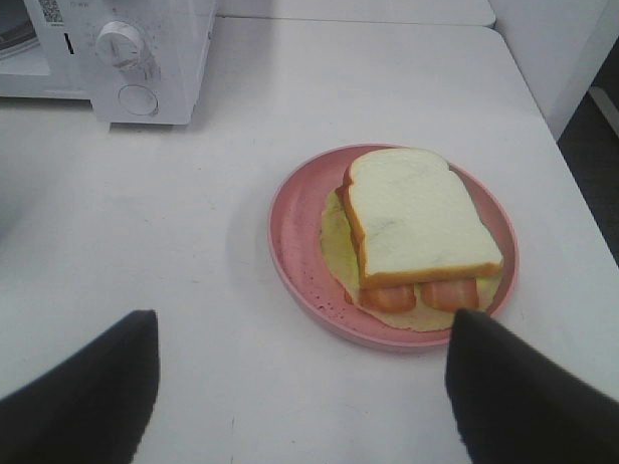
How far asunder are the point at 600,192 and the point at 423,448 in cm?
149.7

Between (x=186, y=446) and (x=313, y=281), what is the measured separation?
0.494 ft

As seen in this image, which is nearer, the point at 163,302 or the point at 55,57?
the point at 163,302

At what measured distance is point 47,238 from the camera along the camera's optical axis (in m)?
0.435

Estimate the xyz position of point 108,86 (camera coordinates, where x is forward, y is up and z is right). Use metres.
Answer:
(0.472, 0.137, -0.190)

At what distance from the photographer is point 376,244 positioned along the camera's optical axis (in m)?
0.381

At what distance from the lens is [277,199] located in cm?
43.8

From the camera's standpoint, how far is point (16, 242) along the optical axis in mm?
430

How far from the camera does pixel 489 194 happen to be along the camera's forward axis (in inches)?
17.85

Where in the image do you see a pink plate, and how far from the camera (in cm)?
(294, 254), 42.7 cm

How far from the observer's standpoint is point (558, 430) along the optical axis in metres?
0.077

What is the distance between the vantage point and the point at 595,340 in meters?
0.401

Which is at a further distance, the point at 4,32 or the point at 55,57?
the point at 4,32

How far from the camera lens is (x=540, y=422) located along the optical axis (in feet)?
0.272

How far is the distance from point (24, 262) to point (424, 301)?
0.326m

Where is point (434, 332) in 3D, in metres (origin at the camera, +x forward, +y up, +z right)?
(0.385, -0.076, 0.095)

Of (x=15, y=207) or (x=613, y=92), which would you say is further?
(x=613, y=92)

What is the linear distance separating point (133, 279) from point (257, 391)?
140 millimetres
